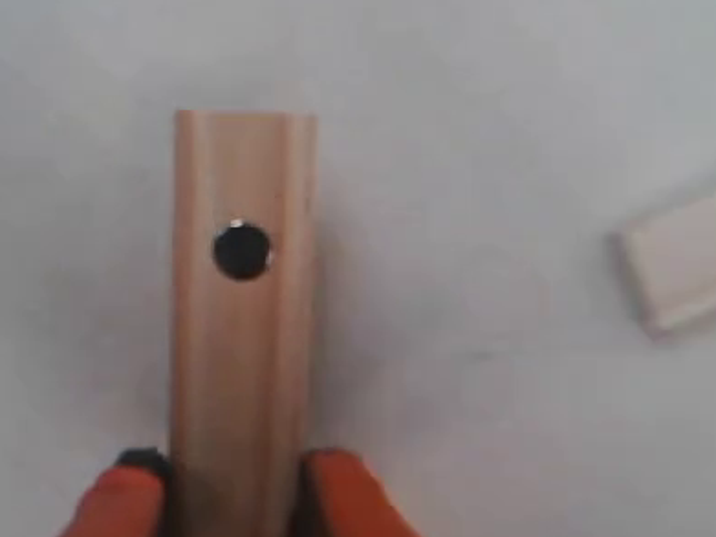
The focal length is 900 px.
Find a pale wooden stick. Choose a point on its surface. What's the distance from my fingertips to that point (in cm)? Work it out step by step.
Where the fingertips would meet: pixel (239, 518), depth ≈ 12.0 cm
Pale wooden stick: pixel (242, 164), depth ≈ 10.1 cm
Ahead = object depth − fingertip depth = 10.1 − 12.0 = -1.9 cm
Right of the fingertips ≈ 0.0 cm
Down from the fingertips ≈ -4.5 cm
Straight-line distance = √(ahead² + right² + down²) = √((-1.9)² + 0.0² + (-4.5)²) = 4.9 cm
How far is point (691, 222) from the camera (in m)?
0.143
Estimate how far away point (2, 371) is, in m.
0.145
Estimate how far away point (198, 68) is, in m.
0.137
